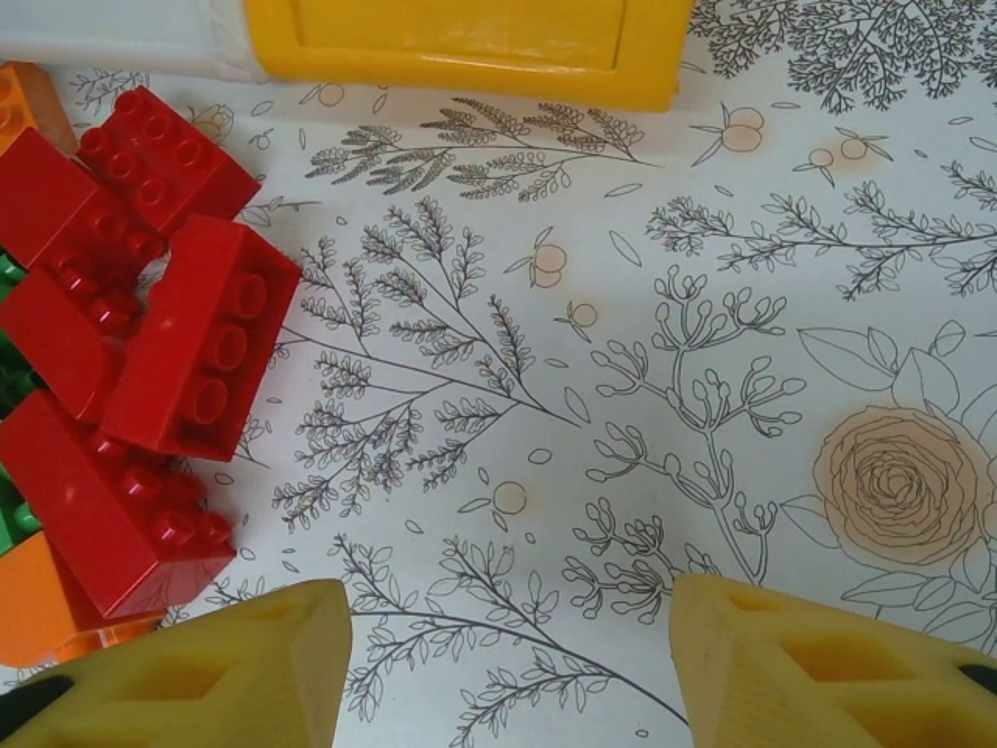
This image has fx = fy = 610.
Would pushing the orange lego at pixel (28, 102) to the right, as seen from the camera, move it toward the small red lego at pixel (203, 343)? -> Yes
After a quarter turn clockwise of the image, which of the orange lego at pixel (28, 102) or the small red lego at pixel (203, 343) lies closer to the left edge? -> The small red lego
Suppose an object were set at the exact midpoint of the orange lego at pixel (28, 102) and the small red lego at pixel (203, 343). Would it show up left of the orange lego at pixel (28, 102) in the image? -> No
